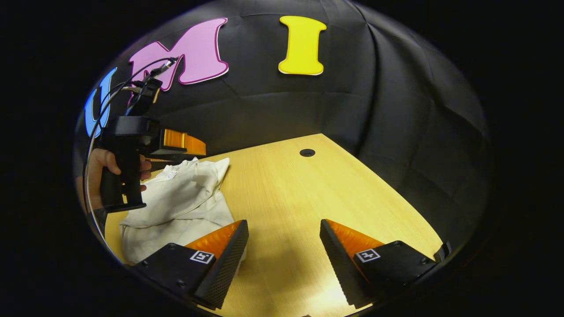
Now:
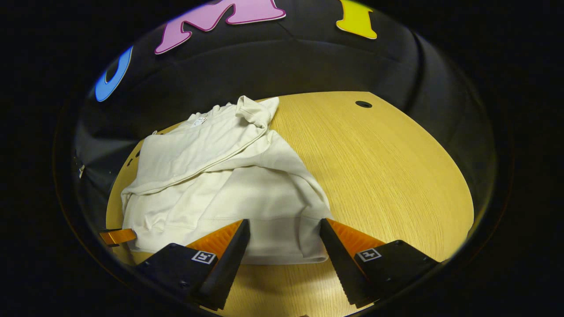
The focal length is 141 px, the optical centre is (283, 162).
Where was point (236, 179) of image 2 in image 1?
[192, 228]
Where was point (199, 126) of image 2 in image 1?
[171, 180]
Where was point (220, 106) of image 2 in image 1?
[187, 160]
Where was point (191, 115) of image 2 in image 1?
[166, 166]
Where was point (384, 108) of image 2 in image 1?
[329, 153]
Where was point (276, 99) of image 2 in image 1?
[227, 160]
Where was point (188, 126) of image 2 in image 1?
[164, 177]
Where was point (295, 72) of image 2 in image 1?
[245, 129]
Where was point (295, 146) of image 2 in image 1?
[233, 204]
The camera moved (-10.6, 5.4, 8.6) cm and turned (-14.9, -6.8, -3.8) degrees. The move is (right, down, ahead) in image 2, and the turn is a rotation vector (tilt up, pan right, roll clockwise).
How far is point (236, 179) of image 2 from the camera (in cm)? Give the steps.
In image 1: (192, 228)
Lens distortion: too large to triangulate
Estimated depth ≈ 19.3 cm
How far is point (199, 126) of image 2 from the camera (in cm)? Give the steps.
In image 1: (171, 180)
Lens distortion: too large to triangulate
Estimated depth ≈ 33.6 cm
